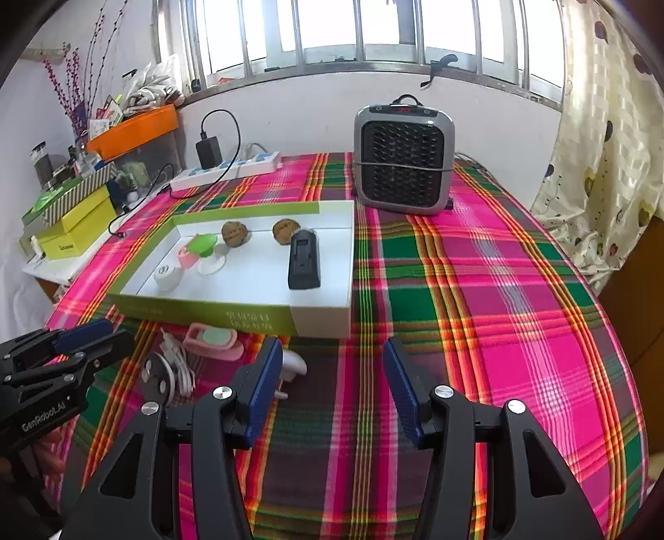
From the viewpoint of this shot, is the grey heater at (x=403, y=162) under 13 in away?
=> yes
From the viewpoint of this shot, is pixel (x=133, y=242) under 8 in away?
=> no
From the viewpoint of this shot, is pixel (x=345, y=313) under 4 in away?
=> no
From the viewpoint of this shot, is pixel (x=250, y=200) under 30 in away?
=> yes
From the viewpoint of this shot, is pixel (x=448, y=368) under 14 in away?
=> yes
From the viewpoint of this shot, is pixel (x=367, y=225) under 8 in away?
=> no
